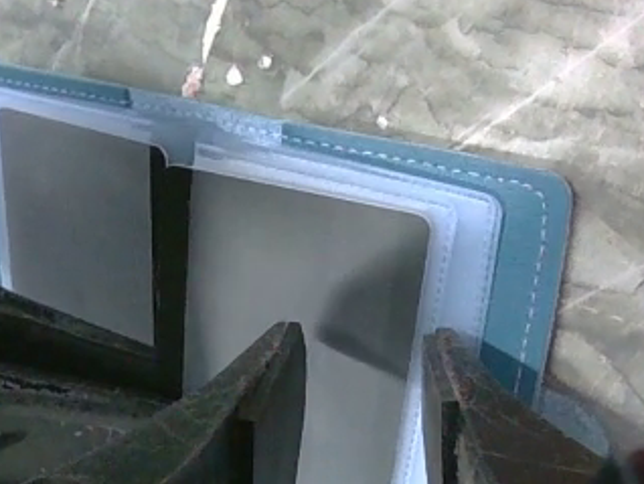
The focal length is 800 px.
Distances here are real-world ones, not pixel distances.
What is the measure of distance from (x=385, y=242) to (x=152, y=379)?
6.1 cm

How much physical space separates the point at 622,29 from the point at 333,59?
0.055 meters

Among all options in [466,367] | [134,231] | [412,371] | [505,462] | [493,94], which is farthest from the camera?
[134,231]

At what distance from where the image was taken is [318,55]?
15.6cm

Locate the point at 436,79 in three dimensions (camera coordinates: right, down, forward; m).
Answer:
(0.021, -0.029, 0.143)

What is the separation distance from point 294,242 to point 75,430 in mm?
56

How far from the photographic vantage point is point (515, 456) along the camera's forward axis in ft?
0.268

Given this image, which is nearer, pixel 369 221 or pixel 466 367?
pixel 466 367

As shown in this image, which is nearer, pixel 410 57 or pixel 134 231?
pixel 410 57

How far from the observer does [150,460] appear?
0.278 feet

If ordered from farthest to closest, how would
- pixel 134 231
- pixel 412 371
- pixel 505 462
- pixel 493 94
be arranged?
pixel 134 231 > pixel 412 371 > pixel 493 94 > pixel 505 462

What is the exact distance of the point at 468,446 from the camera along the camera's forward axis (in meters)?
0.087

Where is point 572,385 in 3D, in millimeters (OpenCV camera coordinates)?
(46, 27, 144)

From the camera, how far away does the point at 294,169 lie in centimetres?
16.2

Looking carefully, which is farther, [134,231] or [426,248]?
[134,231]

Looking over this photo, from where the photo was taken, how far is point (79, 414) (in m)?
0.155

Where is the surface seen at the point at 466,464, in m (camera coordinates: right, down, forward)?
(0.015, 0.023, 0.080)

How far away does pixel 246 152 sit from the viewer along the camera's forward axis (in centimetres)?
16.7

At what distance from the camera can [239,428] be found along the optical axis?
3.74 inches

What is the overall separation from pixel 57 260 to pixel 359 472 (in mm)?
91

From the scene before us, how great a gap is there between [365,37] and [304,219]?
0.126 feet

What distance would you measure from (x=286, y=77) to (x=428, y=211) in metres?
0.040

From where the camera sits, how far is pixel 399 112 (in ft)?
0.490
